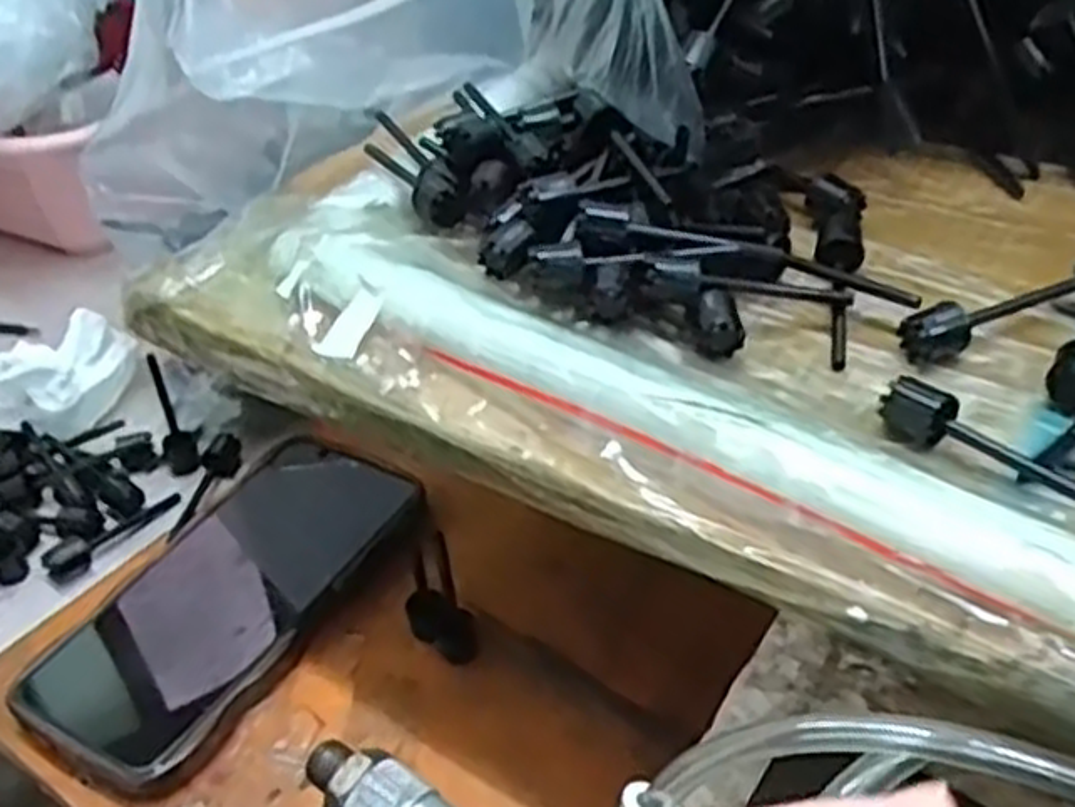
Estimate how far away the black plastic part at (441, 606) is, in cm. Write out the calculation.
Edge pixels: (418, 547), (460, 665)
Actual span ≈ 4.6 cm
Span in pixels = √((460 - 418)² + (665 - 547)²) = 125 px
Focal length ≈ 1100 px
Depth = focal length · actual span / span in pixels = 1100 · 4.6 / 125 = 40.5 cm
